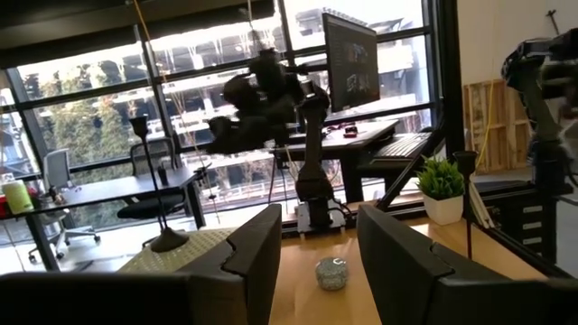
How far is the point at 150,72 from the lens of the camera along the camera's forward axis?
10.555ft

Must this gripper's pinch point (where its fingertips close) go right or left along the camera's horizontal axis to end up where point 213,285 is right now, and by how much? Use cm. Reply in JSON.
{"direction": "left", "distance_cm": 2.1}

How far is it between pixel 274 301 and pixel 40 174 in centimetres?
409.4

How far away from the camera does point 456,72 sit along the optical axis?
66.5 centimetres

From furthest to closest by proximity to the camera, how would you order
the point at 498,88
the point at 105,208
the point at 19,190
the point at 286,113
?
the point at 105,208 > the point at 498,88 > the point at 19,190 > the point at 286,113

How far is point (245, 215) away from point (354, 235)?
253.1 cm

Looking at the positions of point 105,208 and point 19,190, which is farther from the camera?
point 105,208

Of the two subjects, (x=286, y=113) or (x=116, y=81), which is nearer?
(x=286, y=113)

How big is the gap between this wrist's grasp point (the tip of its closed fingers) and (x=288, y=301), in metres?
0.476

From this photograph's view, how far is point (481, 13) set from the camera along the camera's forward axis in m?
2.800

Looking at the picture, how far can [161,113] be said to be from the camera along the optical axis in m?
3.326

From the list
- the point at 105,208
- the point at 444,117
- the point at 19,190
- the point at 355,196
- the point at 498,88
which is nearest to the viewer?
the point at 444,117

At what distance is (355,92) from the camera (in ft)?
4.219

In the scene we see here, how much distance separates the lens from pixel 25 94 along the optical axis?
3245 mm

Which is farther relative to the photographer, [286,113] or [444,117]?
[444,117]

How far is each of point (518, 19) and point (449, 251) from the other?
149.39 inches

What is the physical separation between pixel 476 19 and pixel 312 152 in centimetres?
302.0

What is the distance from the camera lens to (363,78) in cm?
136.1

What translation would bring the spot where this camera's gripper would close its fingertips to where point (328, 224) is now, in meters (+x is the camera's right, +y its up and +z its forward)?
(0.085, -0.134, 0.654)

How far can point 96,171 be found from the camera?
3428 millimetres

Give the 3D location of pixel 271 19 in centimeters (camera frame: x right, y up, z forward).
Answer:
(-22.2, 159.0, 316.5)

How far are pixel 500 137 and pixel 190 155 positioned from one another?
3438 mm

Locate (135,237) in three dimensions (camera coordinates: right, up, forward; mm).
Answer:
(-1687, -779, 3124)

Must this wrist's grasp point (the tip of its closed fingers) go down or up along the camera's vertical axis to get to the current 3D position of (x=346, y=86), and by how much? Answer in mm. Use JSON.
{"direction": "up", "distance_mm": 347}

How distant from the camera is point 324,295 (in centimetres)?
52.7

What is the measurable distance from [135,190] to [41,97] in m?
2.377

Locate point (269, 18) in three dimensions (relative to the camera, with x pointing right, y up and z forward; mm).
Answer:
(-242, 1598, 3161)
